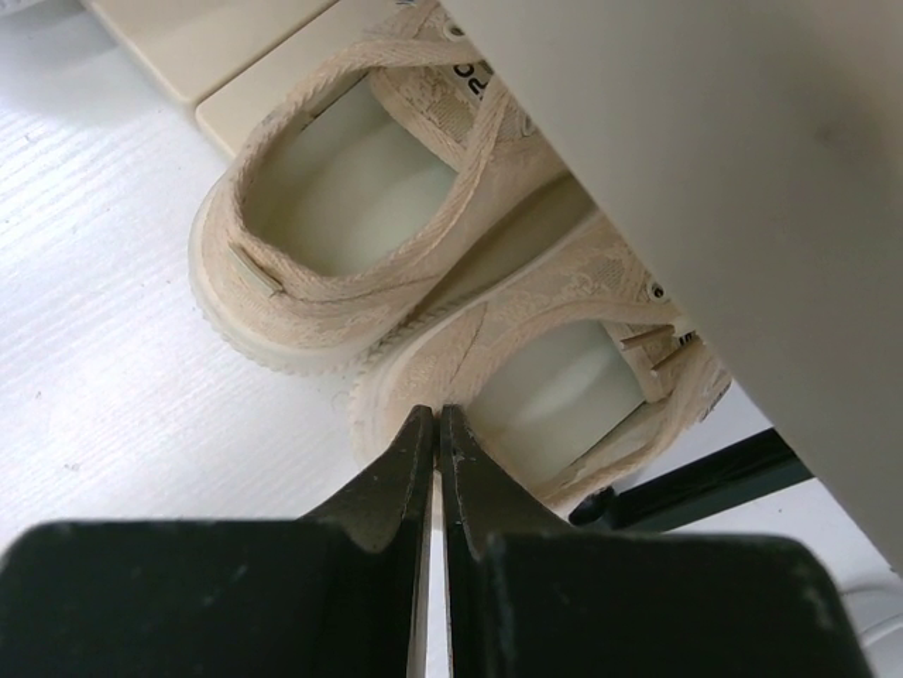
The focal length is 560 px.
### Scanning the gripper left-to-right across the camera view, does it line up with the beige sneaker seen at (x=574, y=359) before or after crossing where it is now?
after

### In the camera view, is neither 'the gripper is right of the beige sneaker' nor 'the beige sneaker is left of the gripper' false?
no

